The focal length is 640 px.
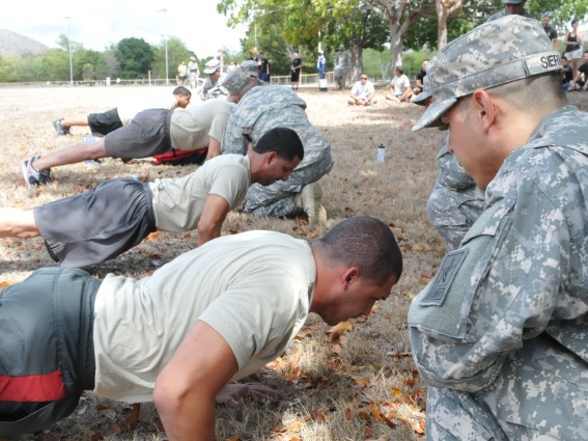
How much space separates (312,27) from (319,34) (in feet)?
11.8

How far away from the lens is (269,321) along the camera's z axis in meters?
1.99

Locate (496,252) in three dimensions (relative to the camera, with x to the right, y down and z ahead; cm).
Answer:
(46, 7, 145)

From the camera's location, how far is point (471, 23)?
34.8 m

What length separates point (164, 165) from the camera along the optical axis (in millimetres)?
8500

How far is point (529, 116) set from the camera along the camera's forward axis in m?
1.70

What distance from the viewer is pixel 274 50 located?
7515 centimetres

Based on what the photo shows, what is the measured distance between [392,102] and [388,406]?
17420mm

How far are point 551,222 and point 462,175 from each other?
264 centimetres

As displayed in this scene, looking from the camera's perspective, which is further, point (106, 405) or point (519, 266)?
point (106, 405)

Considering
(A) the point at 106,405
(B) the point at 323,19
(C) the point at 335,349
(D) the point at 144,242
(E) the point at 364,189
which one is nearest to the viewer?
(A) the point at 106,405

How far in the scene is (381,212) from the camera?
6.23 metres

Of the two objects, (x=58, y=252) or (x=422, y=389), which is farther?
(x=58, y=252)

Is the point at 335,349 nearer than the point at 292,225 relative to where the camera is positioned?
Yes

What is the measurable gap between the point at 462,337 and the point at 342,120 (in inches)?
510

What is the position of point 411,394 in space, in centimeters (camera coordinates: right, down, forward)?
(56, 83, 305)

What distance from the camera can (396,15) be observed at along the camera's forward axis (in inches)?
1098

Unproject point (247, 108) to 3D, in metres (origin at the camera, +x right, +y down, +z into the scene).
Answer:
(-0.49, -1.17, 6.68)

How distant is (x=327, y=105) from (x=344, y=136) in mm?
7762

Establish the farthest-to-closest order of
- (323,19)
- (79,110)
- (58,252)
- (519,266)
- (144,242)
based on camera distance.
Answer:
(323,19)
(79,110)
(144,242)
(58,252)
(519,266)

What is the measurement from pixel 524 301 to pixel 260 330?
0.84 metres

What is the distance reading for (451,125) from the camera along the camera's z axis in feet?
5.96

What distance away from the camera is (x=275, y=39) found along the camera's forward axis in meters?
75.1
